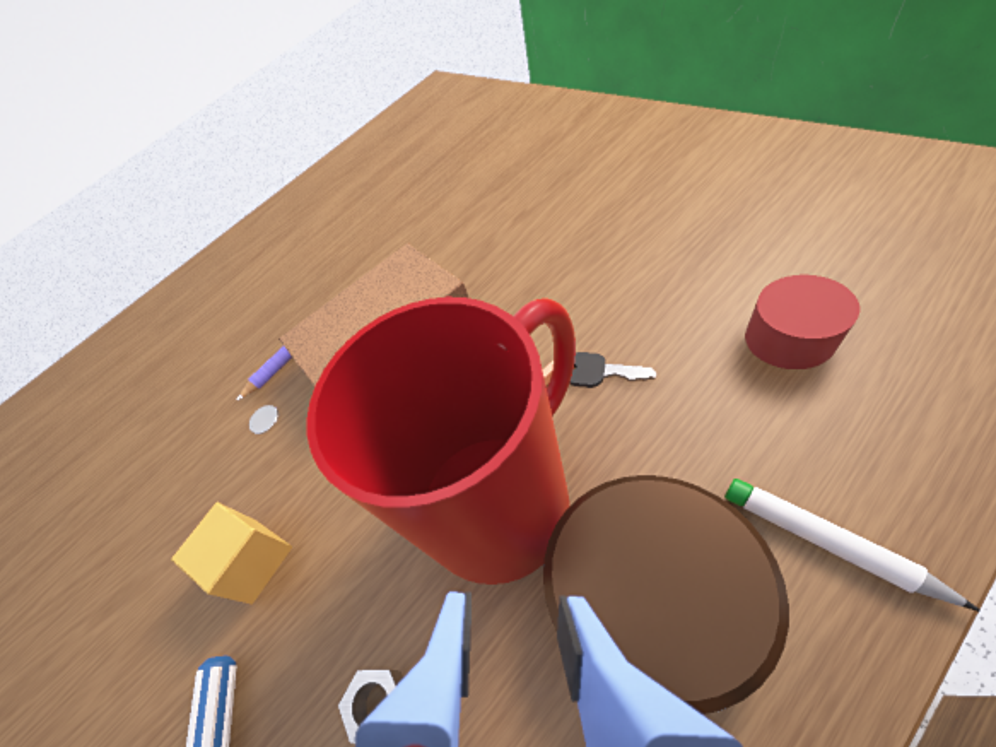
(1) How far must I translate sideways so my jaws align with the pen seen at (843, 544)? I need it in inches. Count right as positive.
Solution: +5.3
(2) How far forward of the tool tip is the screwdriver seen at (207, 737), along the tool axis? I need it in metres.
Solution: 0.056
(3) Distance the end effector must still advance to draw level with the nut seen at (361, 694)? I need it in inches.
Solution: 2.5
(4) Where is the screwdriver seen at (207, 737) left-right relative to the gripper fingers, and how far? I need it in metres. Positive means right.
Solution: -0.129
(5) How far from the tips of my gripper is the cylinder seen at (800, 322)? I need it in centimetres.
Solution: 20.2
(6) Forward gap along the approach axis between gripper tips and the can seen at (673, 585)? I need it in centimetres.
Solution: 4.6
